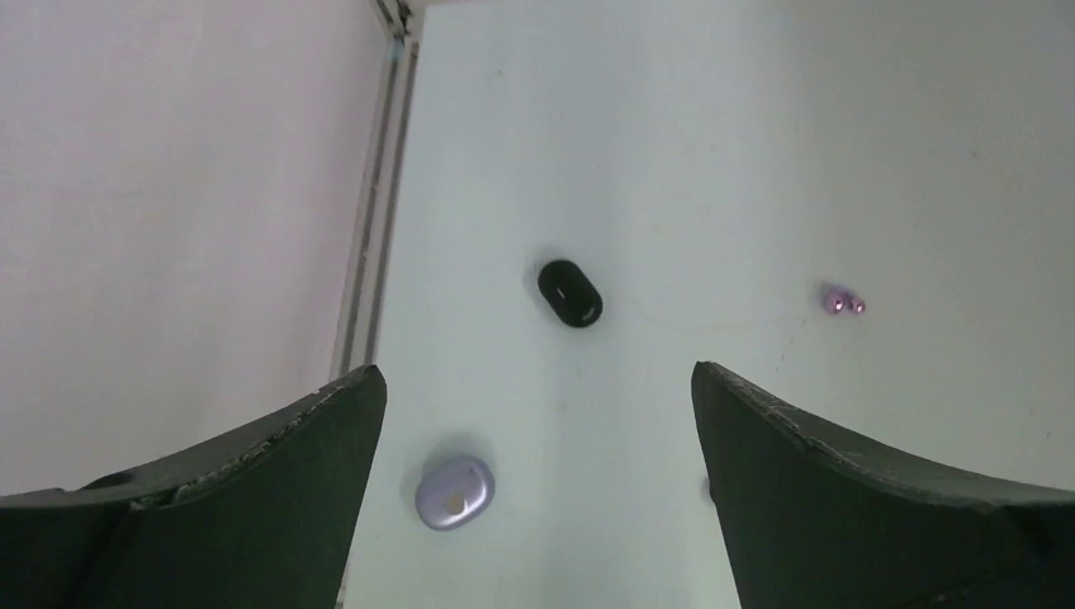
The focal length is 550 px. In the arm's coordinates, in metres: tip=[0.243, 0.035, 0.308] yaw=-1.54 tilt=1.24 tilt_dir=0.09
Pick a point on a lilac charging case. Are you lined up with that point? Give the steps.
Lilac charging case: pixel (453, 497)
Where the gripper would land if lowered vertically: (611, 463)
Gap right in the image: about -0.120 m
Gap up in the image: about -0.025 m
Image right, in the arm's axes = (cos(yaw), sin(yaw)) = (cos(-1.54), sin(-1.54)) = (0.031, -1.000)
Image up, in the arm's axes = (-sin(yaw), cos(yaw)) = (1.000, 0.031)
Move = gap right * image right + gap up * image up = -0.120 * (0.031, -1.000) + (-0.025) * (1.000, 0.031) = (-0.029, 0.119) m
Target = tip + move = (0.243, 0.035) + (-0.029, 0.119) = (0.214, 0.154) m
Distance to move = sqrt((-0.029)^2 + 0.119^2) = 0.122 m
Lined up (within 0.02 m)? 0.122 >= 0.02, so no
